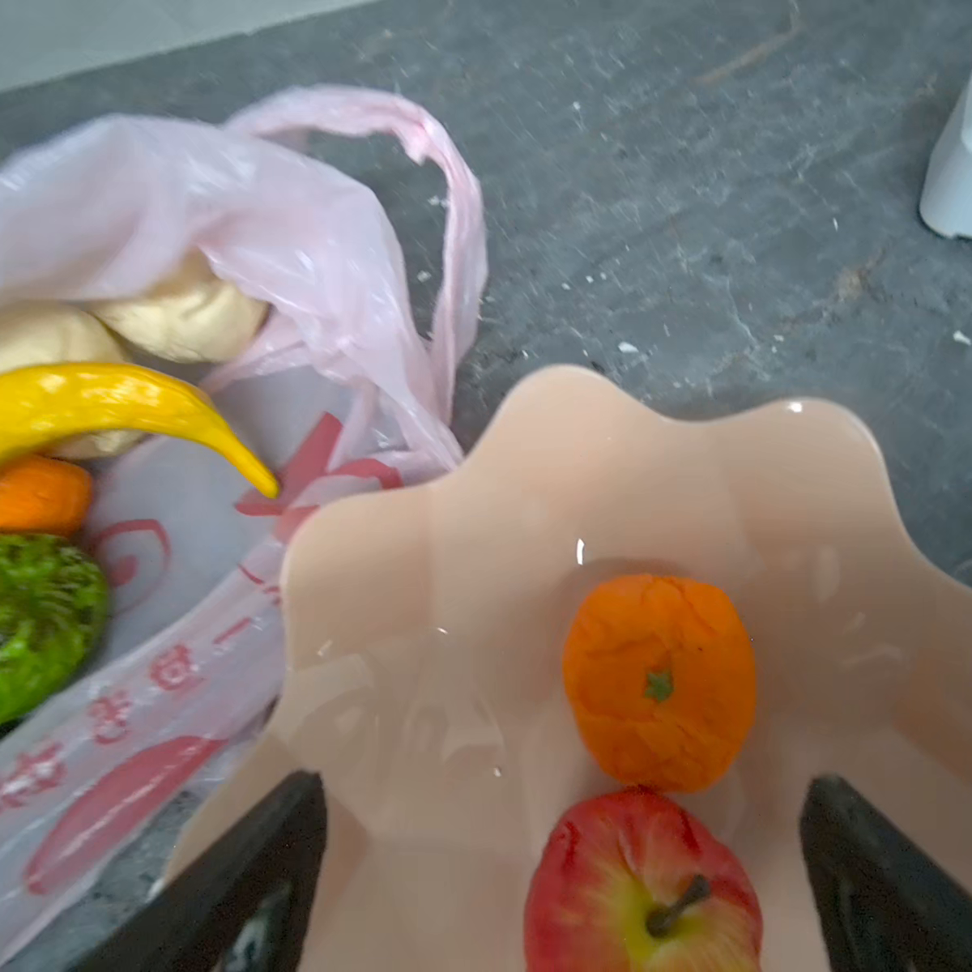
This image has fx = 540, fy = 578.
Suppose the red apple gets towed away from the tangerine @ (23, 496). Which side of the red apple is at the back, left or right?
left
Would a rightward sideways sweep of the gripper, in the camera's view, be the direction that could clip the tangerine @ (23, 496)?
no
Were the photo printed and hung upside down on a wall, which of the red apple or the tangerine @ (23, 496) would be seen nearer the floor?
the tangerine
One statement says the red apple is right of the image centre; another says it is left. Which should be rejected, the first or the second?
the second
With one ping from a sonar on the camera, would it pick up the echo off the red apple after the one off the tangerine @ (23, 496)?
no
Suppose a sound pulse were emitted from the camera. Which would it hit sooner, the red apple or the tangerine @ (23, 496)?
the red apple
